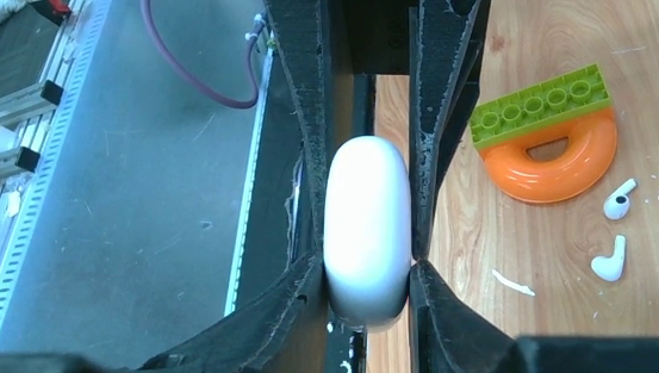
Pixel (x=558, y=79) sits 34.5 cm from the camera.
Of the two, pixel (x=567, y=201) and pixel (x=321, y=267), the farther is pixel (x=567, y=201).
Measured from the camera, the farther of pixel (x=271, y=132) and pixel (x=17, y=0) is pixel (x=17, y=0).
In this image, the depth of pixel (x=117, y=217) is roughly 59.7 cm.
